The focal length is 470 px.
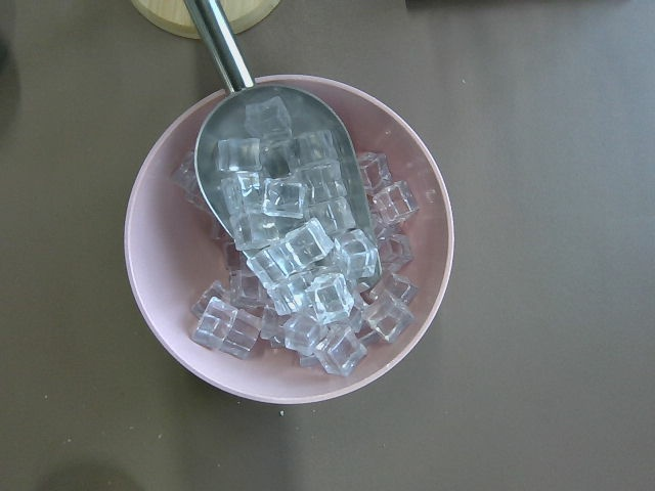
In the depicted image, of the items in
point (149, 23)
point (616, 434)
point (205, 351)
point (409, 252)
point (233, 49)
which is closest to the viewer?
point (233, 49)

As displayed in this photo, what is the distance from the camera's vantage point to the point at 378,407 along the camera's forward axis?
0.370m

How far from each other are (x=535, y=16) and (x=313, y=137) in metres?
0.236

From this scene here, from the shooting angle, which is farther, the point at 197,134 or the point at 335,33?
the point at 335,33

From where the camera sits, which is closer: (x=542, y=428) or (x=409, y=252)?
(x=409, y=252)

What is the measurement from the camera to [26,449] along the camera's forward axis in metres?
0.373

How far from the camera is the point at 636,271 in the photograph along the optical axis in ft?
1.224

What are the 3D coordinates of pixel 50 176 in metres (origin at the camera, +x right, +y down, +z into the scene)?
(-0.228, -0.056, 0.388)

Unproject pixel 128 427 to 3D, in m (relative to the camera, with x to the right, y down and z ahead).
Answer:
(-0.158, 0.145, 0.373)

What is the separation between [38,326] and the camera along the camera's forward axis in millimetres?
380

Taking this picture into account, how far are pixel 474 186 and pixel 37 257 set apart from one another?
1.175 feet

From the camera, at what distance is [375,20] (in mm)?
391

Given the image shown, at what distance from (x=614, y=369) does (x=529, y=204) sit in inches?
5.71

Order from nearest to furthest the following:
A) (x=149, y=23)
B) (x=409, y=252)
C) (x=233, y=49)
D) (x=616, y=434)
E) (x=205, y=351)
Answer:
(x=233, y=49)
(x=205, y=351)
(x=409, y=252)
(x=616, y=434)
(x=149, y=23)

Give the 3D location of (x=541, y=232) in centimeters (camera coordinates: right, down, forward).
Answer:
(17.0, -0.9, 37.7)

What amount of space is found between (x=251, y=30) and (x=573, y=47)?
0.870 ft

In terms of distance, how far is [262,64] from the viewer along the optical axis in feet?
1.284

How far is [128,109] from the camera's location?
15.37 inches

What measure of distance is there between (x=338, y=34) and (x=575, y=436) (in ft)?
1.221

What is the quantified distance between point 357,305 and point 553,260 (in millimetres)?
179

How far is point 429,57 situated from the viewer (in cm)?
38.8

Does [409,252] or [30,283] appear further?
[30,283]

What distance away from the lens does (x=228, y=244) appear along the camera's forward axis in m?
0.353
